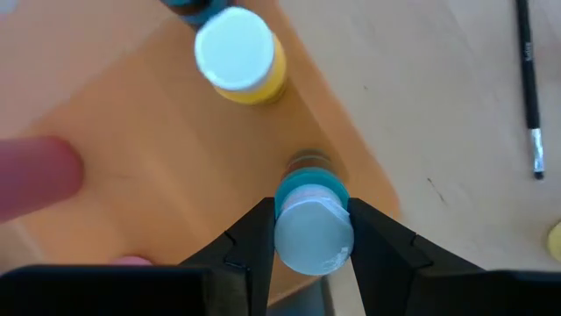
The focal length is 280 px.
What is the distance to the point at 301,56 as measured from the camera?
0.190 m

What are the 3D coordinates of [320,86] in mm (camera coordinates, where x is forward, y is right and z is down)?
(193, 25, -50)

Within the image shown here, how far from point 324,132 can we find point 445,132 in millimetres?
83

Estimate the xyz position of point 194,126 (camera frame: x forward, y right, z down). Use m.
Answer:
(0.200, -0.063, -0.024)

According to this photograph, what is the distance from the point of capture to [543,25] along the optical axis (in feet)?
0.593

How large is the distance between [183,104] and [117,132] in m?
0.054

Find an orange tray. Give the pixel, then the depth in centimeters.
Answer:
[132, 105], 20.0 centimeters

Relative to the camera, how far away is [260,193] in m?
0.206

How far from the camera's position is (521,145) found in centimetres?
19.3

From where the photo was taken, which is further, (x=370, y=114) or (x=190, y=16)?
(x=370, y=114)

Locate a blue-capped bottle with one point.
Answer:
(313, 227)

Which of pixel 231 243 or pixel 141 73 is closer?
pixel 231 243

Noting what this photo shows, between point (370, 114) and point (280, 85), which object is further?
point (370, 114)

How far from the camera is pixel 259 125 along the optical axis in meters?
0.198

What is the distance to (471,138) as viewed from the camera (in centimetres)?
19.4

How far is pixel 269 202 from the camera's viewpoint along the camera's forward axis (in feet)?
0.329

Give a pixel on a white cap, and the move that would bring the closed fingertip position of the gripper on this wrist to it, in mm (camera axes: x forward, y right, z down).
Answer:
[237, 54], offset (-16, -25, -54)

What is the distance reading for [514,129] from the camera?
0.191 m

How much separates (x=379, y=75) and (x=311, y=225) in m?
0.137
